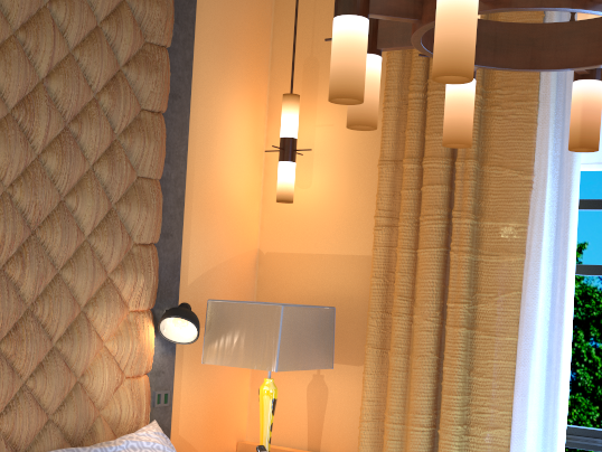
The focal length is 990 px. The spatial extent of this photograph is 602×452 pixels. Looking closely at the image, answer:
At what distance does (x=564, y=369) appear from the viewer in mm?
4261

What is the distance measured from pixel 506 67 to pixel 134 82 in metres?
1.96

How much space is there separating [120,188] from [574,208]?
194 cm

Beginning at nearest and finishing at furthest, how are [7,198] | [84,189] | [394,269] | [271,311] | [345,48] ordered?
[345,48], [7,198], [84,189], [271,311], [394,269]

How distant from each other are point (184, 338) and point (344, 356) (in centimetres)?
88

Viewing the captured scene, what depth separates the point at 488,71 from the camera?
451 centimetres

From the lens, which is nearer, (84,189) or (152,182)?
(84,189)

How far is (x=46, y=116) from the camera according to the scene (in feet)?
12.6

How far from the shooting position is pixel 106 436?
13.6 ft

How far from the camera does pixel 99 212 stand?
4104mm

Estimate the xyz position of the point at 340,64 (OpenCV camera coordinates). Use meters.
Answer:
(0.09, -0.38, 2.42)

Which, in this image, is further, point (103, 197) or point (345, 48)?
point (103, 197)

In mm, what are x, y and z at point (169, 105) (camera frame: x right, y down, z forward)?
(-596, -541, 4550)

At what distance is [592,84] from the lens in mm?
2931

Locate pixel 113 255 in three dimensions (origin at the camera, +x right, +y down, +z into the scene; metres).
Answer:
(-0.79, 0.13, 4.18)

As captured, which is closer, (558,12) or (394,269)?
(558,12)

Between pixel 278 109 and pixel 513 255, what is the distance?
158 cm

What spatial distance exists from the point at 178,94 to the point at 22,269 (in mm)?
1242

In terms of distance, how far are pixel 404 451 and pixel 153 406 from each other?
1167 millimetres

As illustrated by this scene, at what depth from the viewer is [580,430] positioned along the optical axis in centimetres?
452

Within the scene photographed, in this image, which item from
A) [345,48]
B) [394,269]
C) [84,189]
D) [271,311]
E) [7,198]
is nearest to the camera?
[345,48]

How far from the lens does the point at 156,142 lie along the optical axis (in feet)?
14.4

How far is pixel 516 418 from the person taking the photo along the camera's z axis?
14.0 feet
